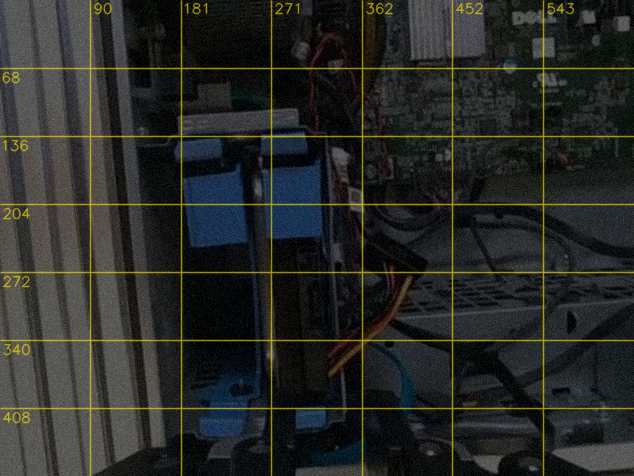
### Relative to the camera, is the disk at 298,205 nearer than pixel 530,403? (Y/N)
Y.

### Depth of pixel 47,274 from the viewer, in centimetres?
36.8cm.

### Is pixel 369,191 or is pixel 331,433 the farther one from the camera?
Pixel 369,191.

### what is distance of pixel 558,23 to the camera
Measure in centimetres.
34.7cm.

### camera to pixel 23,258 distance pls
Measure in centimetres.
36.6cm.

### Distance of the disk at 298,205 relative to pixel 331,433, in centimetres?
9.0cm.

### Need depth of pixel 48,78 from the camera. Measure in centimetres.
35.5cm.

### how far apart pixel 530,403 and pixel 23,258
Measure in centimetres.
30.9cm.

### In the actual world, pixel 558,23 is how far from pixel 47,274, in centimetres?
35.3cm.

